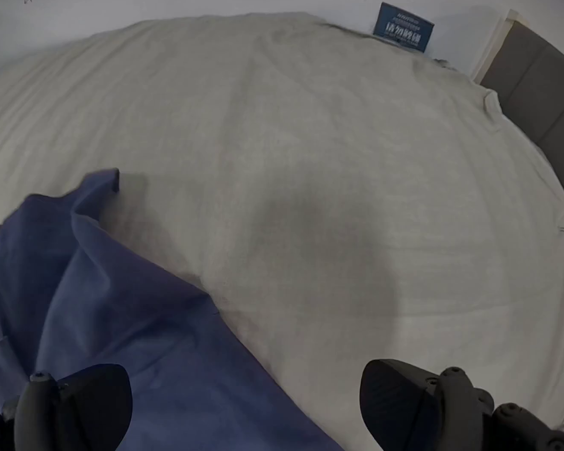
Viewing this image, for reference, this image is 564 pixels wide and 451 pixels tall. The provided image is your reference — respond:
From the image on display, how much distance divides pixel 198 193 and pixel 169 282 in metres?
0.074

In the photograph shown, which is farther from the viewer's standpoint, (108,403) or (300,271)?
(300,271)

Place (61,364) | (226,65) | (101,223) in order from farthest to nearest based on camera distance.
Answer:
1. (226,65)
2. (101,223)
3. (61,364)

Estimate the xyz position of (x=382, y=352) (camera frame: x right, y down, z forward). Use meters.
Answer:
(0.068, 0.080, 0.136)

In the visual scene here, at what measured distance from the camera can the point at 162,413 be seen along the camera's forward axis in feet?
0.327

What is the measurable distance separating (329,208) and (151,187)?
14.0cm

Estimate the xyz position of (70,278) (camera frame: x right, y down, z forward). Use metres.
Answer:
(-0.136, 0.031, 0.114)

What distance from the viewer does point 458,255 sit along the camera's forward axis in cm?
18.0

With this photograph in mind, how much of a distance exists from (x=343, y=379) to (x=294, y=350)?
0.037 m

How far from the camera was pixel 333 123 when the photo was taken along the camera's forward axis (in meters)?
0.237

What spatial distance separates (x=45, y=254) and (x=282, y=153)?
21.5cm

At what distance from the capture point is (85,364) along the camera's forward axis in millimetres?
96

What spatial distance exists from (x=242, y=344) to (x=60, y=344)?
0.392ft

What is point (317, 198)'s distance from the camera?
18.6cm

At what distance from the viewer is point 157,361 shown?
0.377 feet

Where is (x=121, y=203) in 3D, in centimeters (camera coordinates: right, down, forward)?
(-12.4, -2.0, 16.1)

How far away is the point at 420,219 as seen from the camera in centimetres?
19.1

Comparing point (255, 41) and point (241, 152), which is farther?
point (255, 41)

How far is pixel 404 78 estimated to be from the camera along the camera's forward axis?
0.352m

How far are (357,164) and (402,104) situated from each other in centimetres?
17.5

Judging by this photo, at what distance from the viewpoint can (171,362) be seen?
0.116 meters

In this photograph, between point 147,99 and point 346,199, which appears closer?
point 346,199

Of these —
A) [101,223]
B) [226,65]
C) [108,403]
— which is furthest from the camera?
[226,65]
